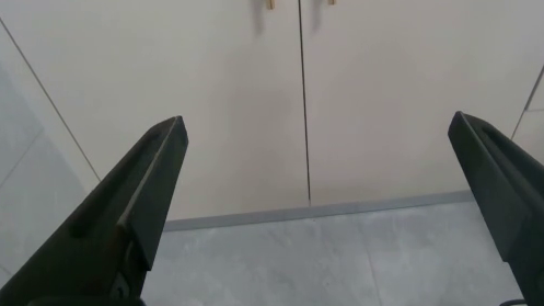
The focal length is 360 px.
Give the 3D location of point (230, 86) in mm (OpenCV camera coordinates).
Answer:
(-64, -103, 548)

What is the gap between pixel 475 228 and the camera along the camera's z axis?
0.806 m

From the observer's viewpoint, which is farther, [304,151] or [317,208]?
[317,208]

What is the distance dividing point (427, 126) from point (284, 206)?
330 millimetres

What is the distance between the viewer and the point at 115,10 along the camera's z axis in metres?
0.458

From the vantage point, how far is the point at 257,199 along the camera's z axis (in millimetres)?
733

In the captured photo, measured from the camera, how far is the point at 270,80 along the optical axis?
54.8 centimetres

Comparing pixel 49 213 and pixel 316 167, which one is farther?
pixel 316 167

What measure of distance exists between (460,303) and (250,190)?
47.5 cm

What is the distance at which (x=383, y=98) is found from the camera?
0.581 m

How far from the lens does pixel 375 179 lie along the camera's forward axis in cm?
71.9

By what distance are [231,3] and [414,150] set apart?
432 millimetres

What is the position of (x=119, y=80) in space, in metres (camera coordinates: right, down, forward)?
(-0.222, -0.106, 0.526)

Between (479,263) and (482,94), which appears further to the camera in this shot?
(479,263)

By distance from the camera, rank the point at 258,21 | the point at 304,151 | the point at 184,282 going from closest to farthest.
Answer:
the point at 258,21 → the point at 304,151 → the point at 184,282

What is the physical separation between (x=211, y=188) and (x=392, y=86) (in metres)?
0.383

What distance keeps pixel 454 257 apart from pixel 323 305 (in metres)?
0.311

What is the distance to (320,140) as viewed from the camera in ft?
2.099

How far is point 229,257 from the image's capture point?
0.809 m

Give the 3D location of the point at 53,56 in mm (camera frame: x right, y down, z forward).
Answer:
(-298, -132, 493)

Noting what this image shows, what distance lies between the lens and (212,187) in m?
0.696

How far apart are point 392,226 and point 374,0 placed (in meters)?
0.546

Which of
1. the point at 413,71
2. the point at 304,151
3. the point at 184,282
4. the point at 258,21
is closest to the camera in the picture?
the point at 258,21
